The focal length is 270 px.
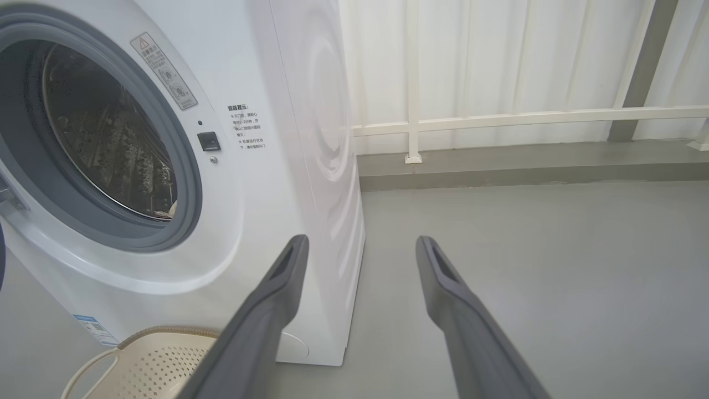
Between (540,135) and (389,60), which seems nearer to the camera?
(389,60)

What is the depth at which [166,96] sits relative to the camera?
0.301 meters

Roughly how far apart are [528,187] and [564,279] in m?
0.501

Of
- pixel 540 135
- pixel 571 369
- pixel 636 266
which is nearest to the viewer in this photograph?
pixel 571 369

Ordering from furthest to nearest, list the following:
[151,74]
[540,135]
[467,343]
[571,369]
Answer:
[540,135], [571,369], [151,74], [467,343]

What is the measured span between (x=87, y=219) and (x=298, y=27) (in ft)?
1.518

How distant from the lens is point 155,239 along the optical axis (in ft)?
1.397

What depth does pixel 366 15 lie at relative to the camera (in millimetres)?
1005

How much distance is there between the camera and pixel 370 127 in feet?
3.890

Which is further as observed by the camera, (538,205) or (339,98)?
(538,205)

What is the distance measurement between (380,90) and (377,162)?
1.007 feet

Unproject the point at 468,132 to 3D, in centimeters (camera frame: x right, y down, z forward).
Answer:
(54.6, -41.7, 127.3)

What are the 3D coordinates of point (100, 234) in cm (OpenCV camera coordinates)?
(-42.3, 2.3, 44.5)

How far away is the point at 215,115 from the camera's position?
299 millimetres

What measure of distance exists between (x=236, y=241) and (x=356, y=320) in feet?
1.224

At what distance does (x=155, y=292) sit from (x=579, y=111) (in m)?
1.468

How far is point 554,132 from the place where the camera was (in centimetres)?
120.2

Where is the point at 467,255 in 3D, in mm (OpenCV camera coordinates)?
(327, 98, 776)

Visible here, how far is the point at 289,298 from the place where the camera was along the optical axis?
3.31 inches

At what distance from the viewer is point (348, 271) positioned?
599mm

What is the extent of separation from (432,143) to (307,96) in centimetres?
107.9

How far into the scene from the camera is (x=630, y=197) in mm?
899
